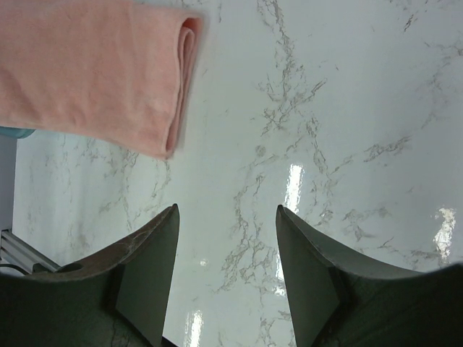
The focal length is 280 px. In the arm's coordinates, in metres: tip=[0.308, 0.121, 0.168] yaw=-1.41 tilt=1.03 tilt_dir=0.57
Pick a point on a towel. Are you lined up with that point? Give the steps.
Towel: pixel (98, 69)
Going straight down, the gripper lands at: (315, 199)
Error right in the image ~ -0.303 m
Error up in the image ~ 0.189 m
Image right, in the arm's axes = (cos(yaw), sin(yaw)) = (cos(-1.41), sin(-1.41)) = (0.160, -0.987)
Image up, in the arm's axes = (-sin(yaw), cos(yaw)) = (0.987, 0.160)
Move = error right * image right + error up * image up = -0.303 * (0.160, -0.987) + 0.189 * (0.987, 0.160) = (0.138, 0.329) m
Target = tip + move = (0.308, 0.121) + (0.138, 0.329) = (0.446, 0.450) m
Distance to move = sqrt(0.138**2 + 0.329**2) = 0.357 m
Lined up (within 0.02 m)? 0.357 >= 0.02, so no
